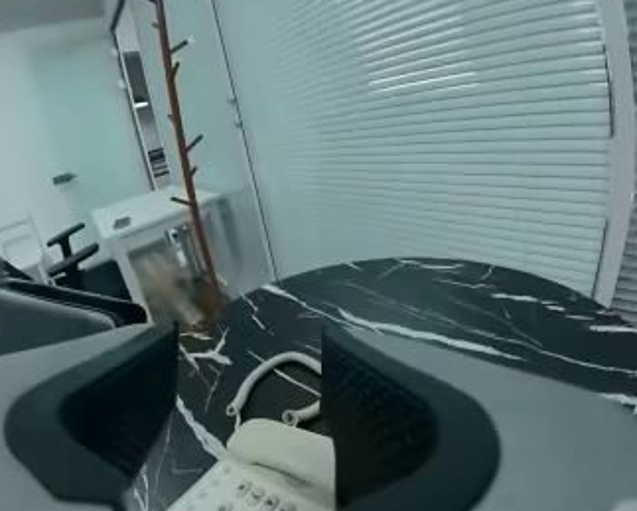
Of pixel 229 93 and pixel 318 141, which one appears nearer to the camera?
pixel 318 141

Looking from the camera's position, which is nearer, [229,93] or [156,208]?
[229,93]

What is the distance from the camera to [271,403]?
0.408 m

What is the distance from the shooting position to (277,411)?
0.396 m

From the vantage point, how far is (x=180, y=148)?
988 mm

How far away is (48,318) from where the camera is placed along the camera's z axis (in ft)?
0.336

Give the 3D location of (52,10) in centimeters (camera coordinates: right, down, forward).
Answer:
(-235.0, -211.7, 139.1)

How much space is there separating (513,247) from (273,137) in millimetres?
759

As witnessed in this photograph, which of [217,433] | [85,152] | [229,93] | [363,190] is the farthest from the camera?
[85,152]

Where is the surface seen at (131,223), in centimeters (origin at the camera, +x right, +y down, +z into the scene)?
(-82.9, -11.2, 115.7)

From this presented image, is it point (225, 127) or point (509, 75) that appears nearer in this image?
point (509, 75)

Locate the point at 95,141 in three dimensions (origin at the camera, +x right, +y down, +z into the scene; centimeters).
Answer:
(-202.4, -97.7, 208.4)

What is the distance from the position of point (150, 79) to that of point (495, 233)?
6.702ft

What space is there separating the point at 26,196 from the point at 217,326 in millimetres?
2702

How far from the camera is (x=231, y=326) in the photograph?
0.569 m

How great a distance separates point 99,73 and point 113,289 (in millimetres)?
2186

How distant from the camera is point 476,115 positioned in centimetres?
52.0

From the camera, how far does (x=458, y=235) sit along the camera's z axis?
2.183ft

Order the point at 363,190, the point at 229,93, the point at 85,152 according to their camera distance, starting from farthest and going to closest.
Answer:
the point at 85,152
the point at 229,93
the point at 363,190

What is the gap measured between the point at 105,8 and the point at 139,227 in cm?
242.9

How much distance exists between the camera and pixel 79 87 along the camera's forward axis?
1.832 metres

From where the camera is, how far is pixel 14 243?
181.8cm

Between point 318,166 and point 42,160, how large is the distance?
2627mm
